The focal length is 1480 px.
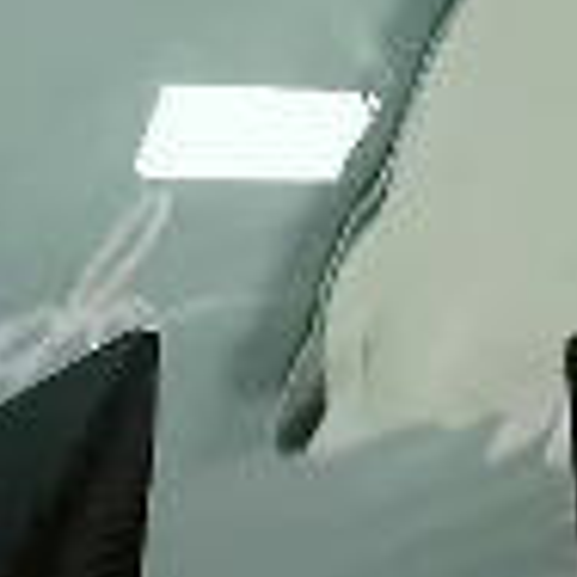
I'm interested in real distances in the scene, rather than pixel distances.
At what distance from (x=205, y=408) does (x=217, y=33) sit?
0.291ft

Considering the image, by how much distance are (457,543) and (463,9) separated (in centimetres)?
16.6

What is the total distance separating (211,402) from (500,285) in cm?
6.6

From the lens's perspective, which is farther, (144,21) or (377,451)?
(377,451)

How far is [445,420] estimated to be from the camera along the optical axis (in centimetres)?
33.5

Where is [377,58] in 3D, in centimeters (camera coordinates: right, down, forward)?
(1.5, -4.0, 25.5)

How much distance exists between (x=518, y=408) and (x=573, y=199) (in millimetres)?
58

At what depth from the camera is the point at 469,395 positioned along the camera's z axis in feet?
1.09

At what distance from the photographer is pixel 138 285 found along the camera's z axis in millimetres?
266

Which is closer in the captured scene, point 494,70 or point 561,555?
point 494,70

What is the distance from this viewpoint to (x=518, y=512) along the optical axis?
0.38 m

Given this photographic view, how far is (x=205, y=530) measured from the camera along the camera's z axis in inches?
12.78

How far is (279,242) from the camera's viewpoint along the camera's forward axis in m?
0.27

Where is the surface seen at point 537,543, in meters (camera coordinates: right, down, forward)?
(0.066, 0.067, 0.395)

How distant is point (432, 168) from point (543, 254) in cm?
4.5

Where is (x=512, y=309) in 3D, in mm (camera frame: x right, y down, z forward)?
(48, 5, 319)

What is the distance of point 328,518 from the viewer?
34.2 centimetres

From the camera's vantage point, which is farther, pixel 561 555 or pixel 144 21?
pixel 561 555

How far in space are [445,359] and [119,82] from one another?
0.12 m

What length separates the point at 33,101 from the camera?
9.06 inches

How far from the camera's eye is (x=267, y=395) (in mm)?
302
